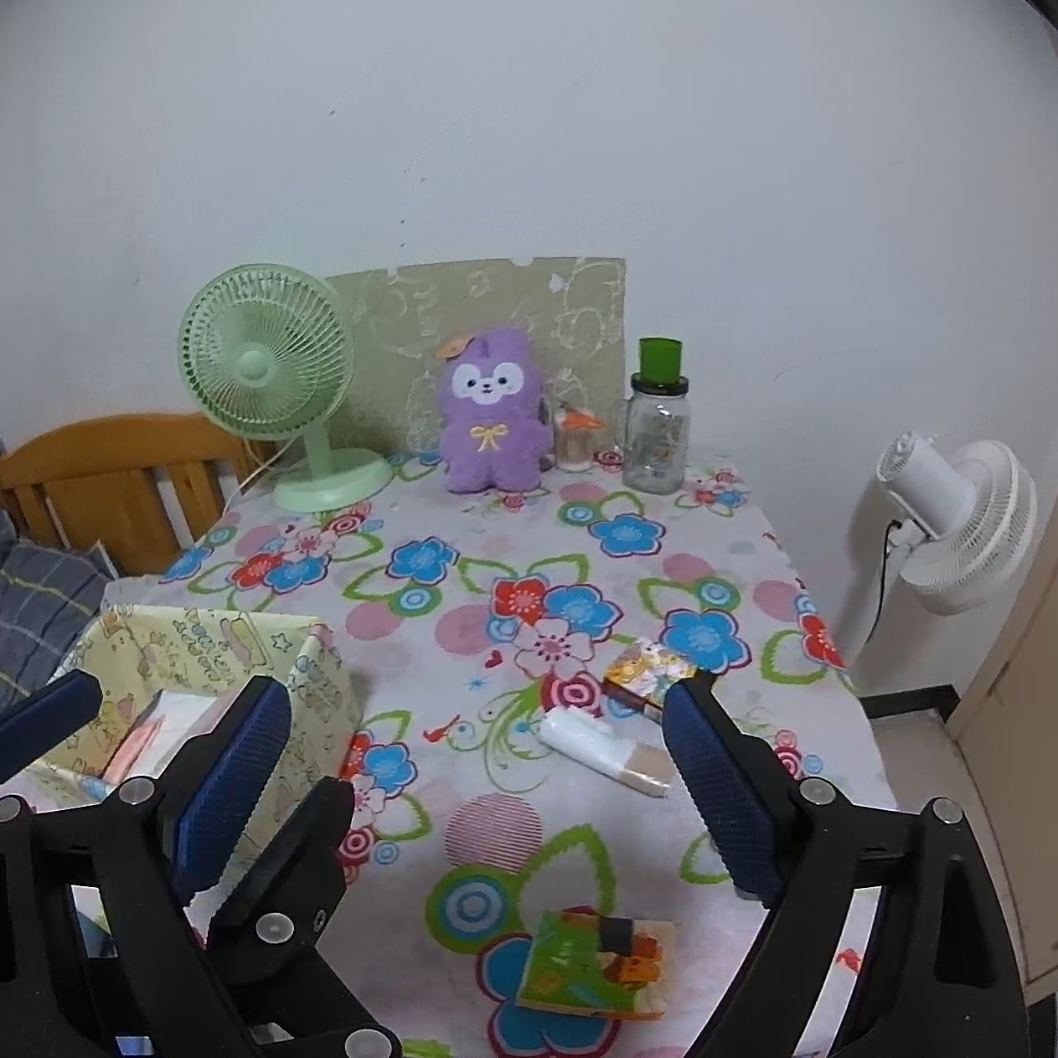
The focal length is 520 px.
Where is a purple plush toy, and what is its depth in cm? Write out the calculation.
Pixel: (492, 422)
Endpoints: (442, 412), (545, 410)
Size in the image = √((545 − 442)² + (412 − 410)²) = 103 px
Real size ≈ 13.3 cm
Distance = focal length × real size ÷ size in the image = 520 × 13.3 ÷ 103 = 67.1 cm
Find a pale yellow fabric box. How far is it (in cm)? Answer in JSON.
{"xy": [203, 648], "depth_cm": 33.5}
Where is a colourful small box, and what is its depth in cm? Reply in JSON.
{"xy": [647, 669], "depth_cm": 34.6}
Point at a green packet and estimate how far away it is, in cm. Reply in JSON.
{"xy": [593, 967], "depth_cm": 17.9}
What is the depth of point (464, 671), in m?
0.399
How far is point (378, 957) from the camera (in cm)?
21.0
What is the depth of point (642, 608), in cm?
44.3
